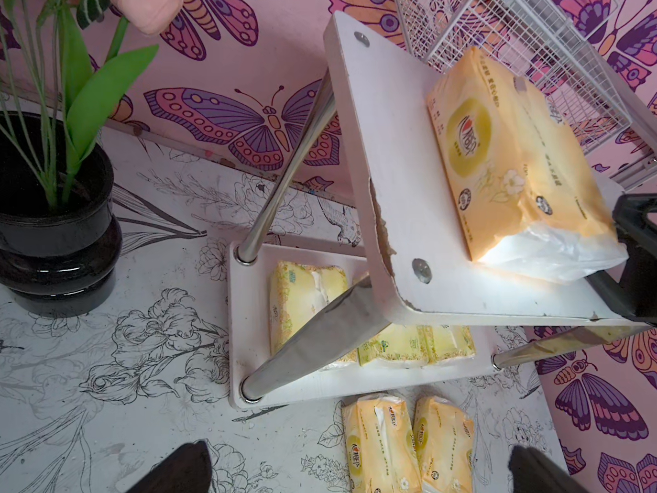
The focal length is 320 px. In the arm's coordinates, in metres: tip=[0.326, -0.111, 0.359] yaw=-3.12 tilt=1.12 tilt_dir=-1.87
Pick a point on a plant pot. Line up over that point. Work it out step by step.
Plant pot: at (43, 252)
Spot straight below the gripper: (190, 487)
Offset right in the image ≈ -0.160 m
Offset up in the image ≈ 0.143 m
Image right, in the arm's axes = (cos(yaw), sin(yaw)) = (cos(-3.12), sin(-3.12)) = (-1.000, -0.022)
Image up, in the arm's axes = (-sin(yaw), cos(yaw)) = (0.022, -1.000)
Move = offset right × image right + offset up × image up = -0.160 × (-1.000, -0.022) + 0.143 × (0.022, -1.000) = (0.163, -0.139) m
Goal = tip + move = (0.326, -0.111) + (0.163, -0.139) = (0.489, -0.250) m
Distance to move = √(0.163² + (-0.139)²) = 0.214 m
Already lined up (within 0.02 m)? 0.214 ≥ 0.02, so no
